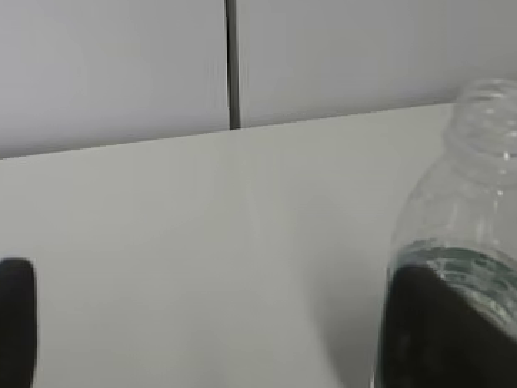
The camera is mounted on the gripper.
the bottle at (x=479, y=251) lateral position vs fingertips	right: 9.3 cm
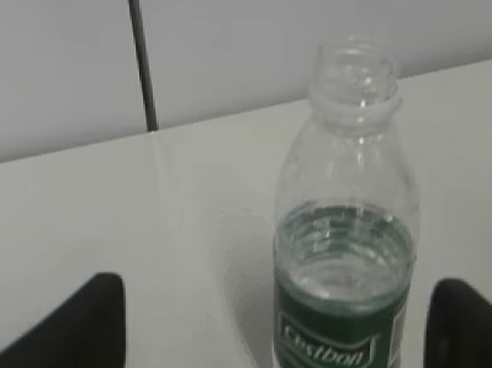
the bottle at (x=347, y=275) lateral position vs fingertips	right: 2.6 cm
